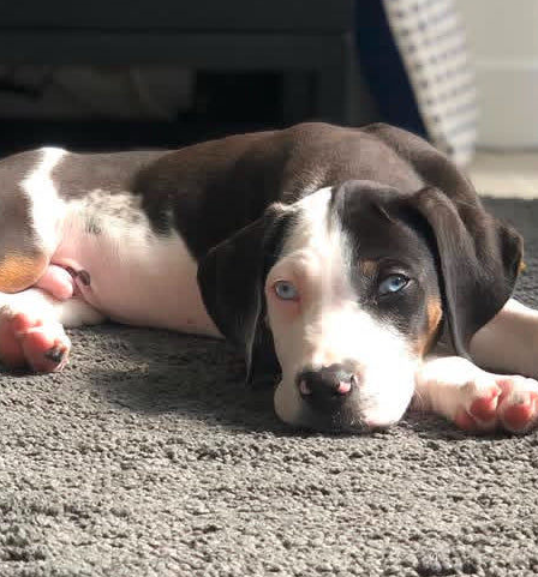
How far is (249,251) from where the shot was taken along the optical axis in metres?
1.95

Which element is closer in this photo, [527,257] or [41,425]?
[41,425]

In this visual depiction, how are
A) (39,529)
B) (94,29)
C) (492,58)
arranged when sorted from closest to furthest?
1. (39,529)
2. (94,29)
3. (492,58)

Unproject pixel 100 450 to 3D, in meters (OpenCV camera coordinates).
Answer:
(-0.19, 0.18, 1.80)

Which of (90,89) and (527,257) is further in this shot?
(90,89)

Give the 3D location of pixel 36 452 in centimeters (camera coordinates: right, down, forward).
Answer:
(-26, 18, 179)

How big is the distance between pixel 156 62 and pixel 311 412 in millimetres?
2275

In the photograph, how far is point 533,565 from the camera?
1502mm

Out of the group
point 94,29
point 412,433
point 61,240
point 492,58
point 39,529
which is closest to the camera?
point 39,529

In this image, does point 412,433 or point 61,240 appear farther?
point 61,240

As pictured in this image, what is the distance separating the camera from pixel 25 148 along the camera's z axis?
429cm

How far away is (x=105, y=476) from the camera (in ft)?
5.62

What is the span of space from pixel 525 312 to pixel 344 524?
0.57 metres

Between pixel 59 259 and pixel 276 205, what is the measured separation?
1.58 feet

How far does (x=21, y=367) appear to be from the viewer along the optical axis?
2.11 m

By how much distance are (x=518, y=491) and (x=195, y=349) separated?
668 millimetres

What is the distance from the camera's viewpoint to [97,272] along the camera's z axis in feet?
7.68

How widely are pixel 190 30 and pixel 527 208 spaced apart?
996 mm

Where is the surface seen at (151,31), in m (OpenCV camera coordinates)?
(-0.29, -0.63, 3.95)

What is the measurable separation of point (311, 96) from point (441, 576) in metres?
2.75

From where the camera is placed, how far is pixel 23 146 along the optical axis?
4.38 m

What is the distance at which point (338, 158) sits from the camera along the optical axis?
2.14m

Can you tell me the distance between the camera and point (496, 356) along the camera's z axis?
2.06m
